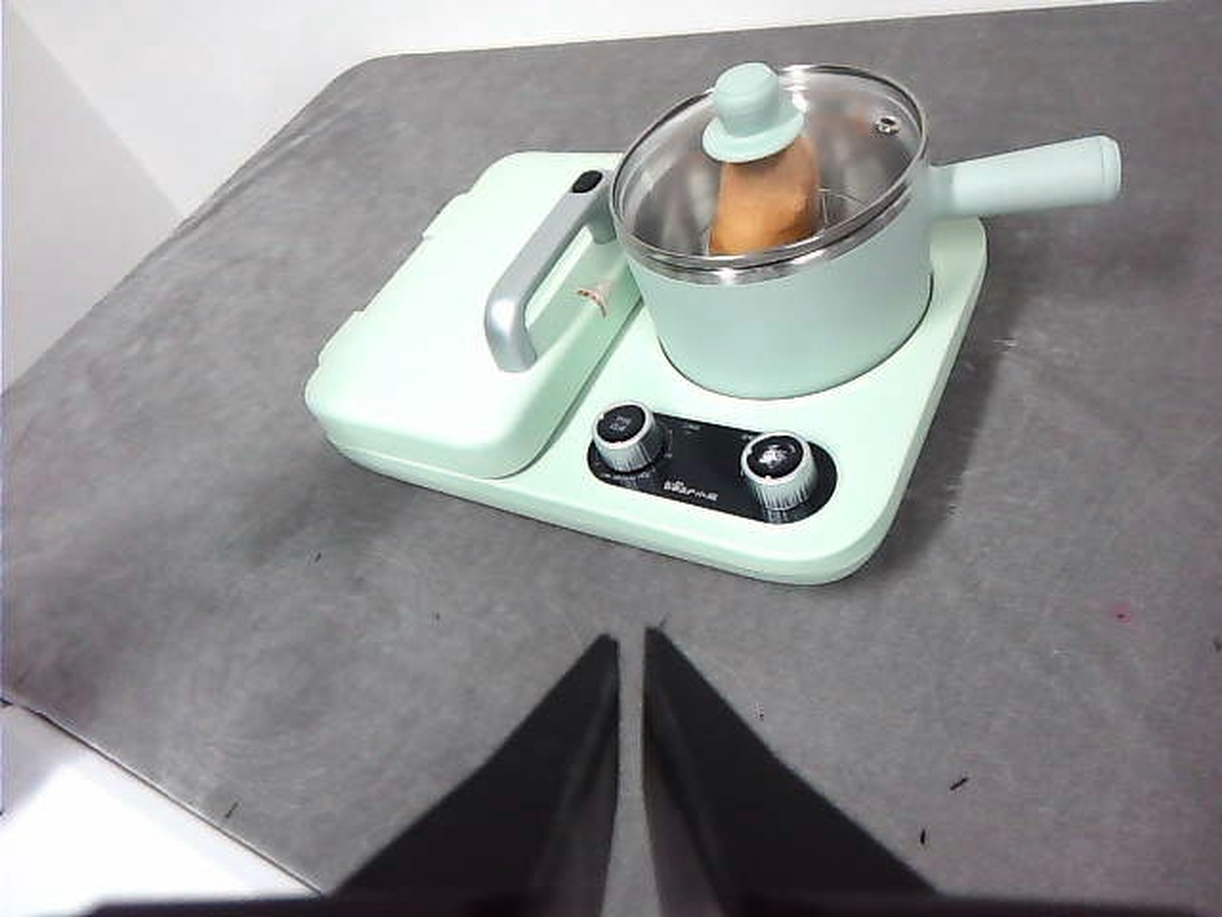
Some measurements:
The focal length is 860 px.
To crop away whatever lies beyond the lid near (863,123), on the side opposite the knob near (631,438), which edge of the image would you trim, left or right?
Right.
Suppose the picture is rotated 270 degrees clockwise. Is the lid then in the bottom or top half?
Top.
